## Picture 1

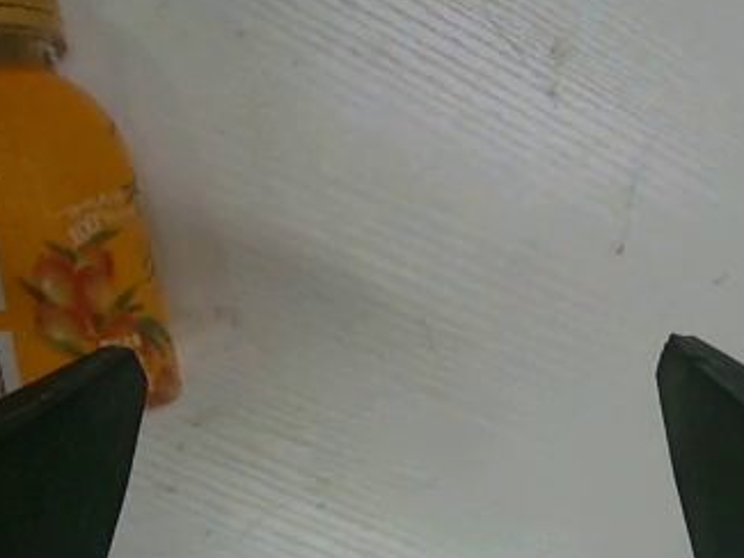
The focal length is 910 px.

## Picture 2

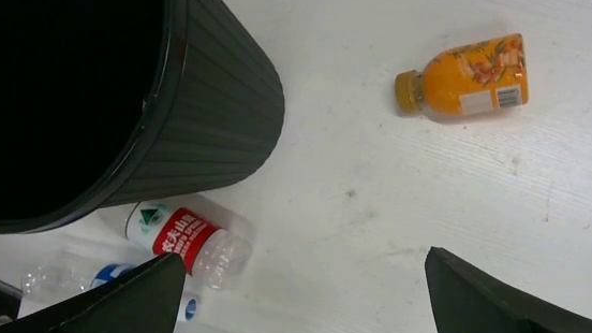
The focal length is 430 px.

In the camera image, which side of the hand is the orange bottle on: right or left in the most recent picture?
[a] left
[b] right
b
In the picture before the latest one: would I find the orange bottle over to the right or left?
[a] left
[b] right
a
